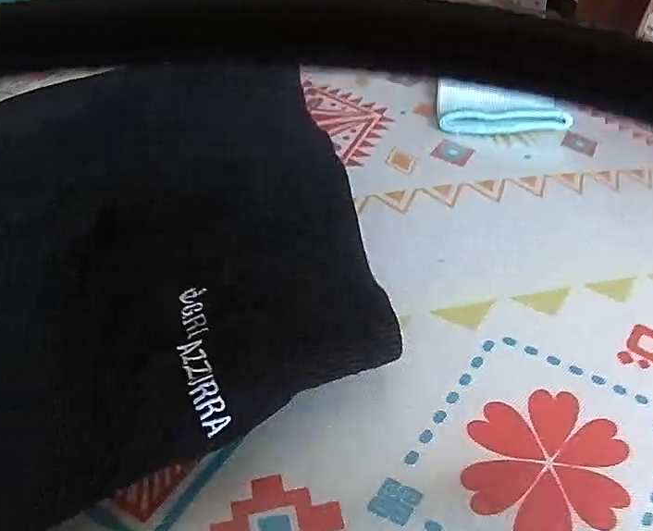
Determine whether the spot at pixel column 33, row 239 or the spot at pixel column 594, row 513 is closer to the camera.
the spot at pixel column 594, row 513
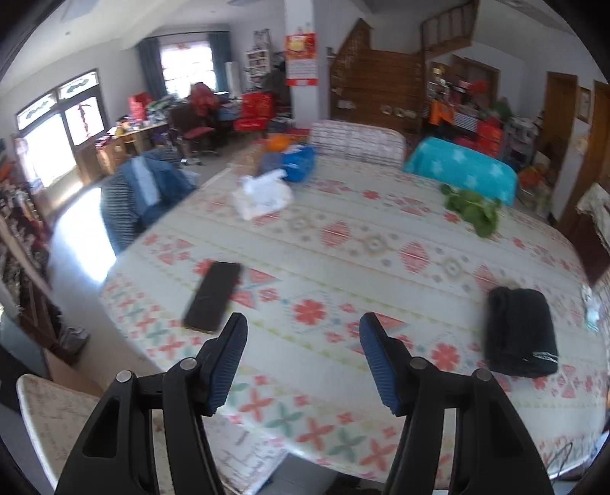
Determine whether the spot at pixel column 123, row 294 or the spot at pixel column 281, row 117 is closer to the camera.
the spot at pixel column 123, row 294
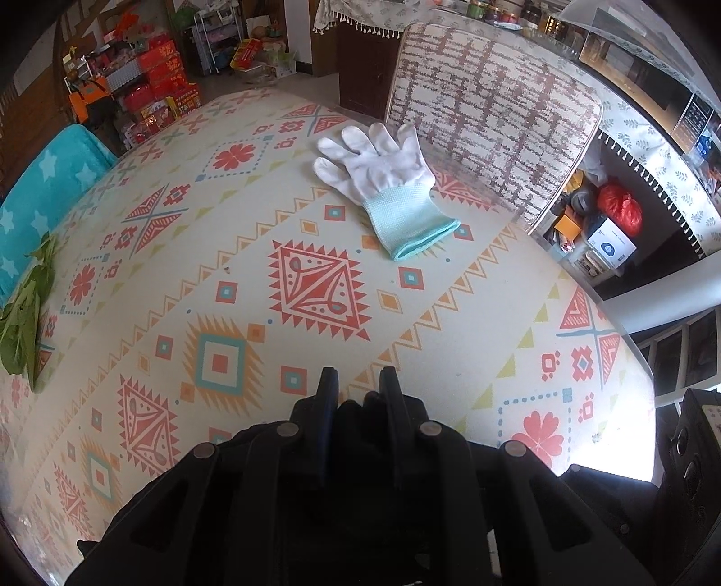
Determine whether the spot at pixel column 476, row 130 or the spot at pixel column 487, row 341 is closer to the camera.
the spot at pixel column 487, row 341
